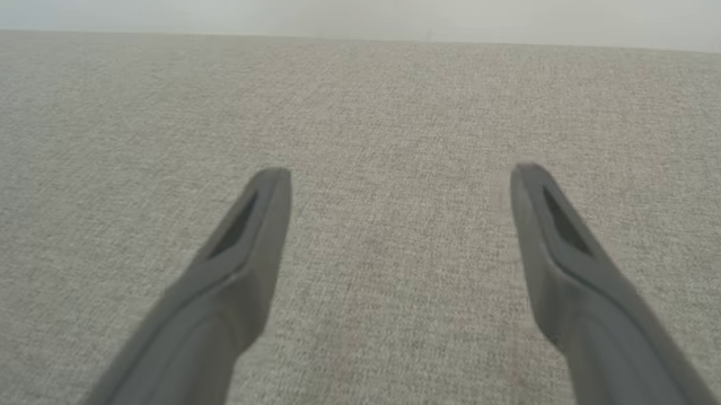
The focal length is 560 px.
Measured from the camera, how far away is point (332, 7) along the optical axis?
506mm

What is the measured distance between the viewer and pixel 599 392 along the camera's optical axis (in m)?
0.068

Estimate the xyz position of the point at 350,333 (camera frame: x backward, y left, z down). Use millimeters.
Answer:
(-158, 2, 36)

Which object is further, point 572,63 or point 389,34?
point 389,34

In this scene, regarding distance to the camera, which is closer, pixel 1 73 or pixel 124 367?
pixel 124 367

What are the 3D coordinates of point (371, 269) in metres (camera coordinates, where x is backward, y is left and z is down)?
(-0.175, -0.004, 0.021)

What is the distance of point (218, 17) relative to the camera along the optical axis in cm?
54.5

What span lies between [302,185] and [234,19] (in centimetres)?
38.5

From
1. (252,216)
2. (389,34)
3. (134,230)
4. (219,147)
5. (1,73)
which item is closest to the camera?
(252,216)

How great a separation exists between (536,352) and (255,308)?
0.086 metres

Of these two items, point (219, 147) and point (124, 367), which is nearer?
point (124, 367)

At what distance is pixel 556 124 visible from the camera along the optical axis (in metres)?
0.231

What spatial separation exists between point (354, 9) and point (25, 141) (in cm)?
32.1

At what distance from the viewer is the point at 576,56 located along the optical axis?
0.303 metres

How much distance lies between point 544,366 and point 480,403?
2.0 centimetres

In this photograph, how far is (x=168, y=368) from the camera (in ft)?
0.240

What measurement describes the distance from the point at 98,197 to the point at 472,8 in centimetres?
36.1

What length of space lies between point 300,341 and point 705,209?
0.142m

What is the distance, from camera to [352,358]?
0.152 m

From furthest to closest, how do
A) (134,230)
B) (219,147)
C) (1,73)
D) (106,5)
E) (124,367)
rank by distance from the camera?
1. (106,5)
2. (1,73)
3. (219,147)
4. (134,230)
5. (124,367)

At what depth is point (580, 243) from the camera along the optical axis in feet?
0.282

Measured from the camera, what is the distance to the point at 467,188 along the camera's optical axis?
20.0 cm

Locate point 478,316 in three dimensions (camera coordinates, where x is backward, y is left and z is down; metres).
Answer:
(-0.156, -0.034, 0.032)
